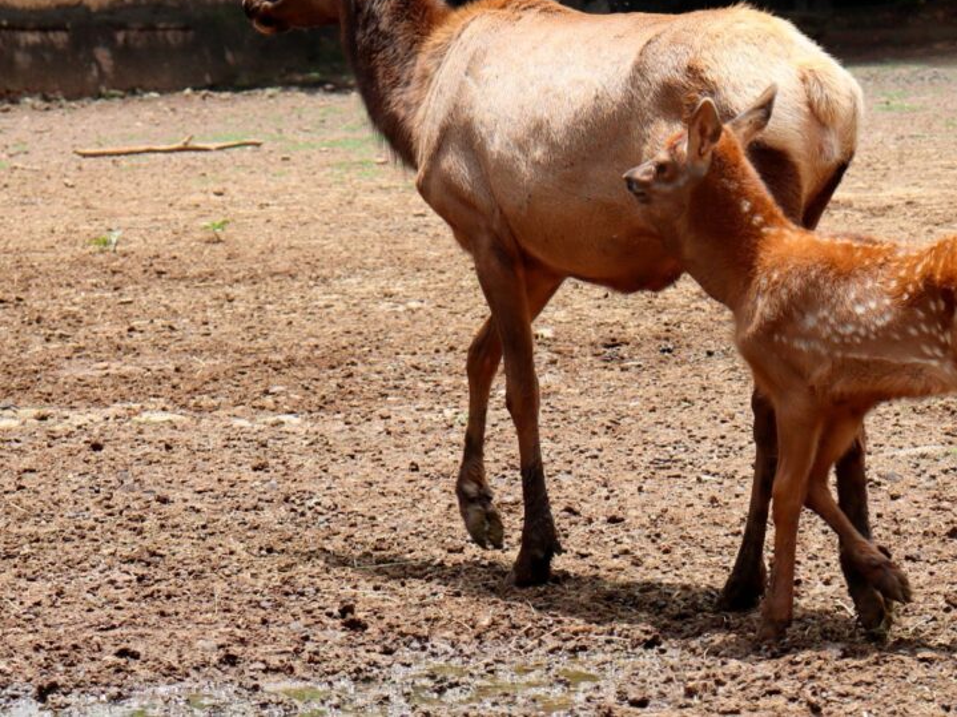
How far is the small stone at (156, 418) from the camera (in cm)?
1430.5
